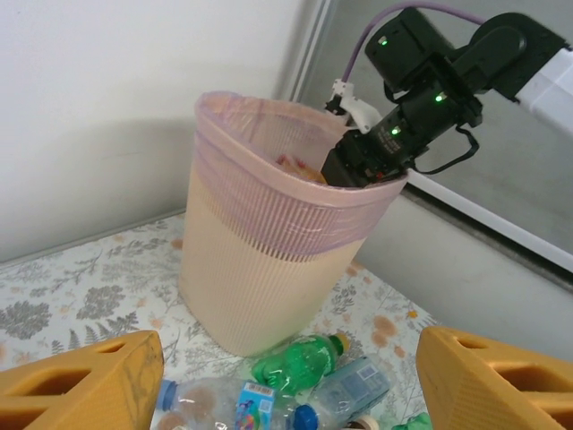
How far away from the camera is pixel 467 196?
0.733 m

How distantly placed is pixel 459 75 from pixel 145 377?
38.1 centimetres

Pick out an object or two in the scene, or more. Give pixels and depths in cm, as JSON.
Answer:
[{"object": "bin", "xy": [260, 269], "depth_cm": 40.7}, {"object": "green bottle", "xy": [300, 363], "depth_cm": 46.6}]

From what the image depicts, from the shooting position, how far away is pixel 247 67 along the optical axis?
2.436 feet

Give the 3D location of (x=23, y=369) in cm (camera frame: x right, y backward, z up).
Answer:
(-5.3, -7.1, -3.1)

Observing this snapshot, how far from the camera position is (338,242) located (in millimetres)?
406

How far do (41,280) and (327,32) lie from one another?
0.745m

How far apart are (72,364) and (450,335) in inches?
3.32

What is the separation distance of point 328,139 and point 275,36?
0.337 m

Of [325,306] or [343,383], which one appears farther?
[325,306]

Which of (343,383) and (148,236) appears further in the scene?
(148,236)

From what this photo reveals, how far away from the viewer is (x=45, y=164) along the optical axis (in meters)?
0.522

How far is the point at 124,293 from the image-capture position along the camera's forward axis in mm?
531

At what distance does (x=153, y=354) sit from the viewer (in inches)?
3.51

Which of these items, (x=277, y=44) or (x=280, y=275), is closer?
(x=280, y=275)

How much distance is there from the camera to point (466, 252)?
78.1 centimetres

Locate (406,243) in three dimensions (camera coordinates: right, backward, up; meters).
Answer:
(0.304, -0.861, -0.069)

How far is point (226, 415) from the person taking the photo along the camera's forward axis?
430 mm
